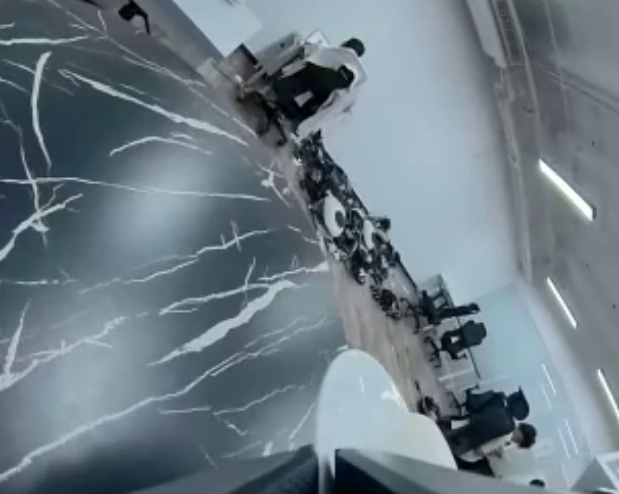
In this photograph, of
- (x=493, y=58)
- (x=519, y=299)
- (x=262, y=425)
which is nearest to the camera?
(x=262, y=425)

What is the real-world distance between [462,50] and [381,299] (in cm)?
371.3

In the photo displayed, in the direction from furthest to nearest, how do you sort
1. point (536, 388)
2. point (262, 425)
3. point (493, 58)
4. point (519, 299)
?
point (519, 299) > point (536, 388) > point (493, 58) > point (262, 425)

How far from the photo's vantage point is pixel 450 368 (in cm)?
517.7

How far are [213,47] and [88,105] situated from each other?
1.527 ft

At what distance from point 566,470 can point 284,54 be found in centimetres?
764.6

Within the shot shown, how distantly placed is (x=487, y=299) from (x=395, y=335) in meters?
3.380

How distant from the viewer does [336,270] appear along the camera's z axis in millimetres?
2969

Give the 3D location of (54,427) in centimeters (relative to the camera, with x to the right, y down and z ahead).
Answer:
(-16.7, 10.7, 14.4)

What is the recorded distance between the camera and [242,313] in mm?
371

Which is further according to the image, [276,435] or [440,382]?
[440,382]

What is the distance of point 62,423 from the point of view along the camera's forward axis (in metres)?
0.149

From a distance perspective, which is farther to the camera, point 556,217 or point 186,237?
point 556,217

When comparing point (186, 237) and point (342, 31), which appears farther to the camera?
point (342, 31)

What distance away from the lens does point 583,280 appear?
16.023 ft

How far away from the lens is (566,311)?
16.745 feet

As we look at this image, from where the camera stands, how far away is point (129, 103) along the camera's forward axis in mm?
373

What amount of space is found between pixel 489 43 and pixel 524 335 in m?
5.169

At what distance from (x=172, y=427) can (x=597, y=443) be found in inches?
278.99

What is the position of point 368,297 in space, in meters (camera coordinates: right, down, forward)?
(0.697, 0.580, 3.541)

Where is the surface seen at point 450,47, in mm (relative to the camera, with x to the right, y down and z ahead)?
(1896, -2853, 3831)

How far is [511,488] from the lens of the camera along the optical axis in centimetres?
5.3

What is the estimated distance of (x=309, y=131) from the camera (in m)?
2.925
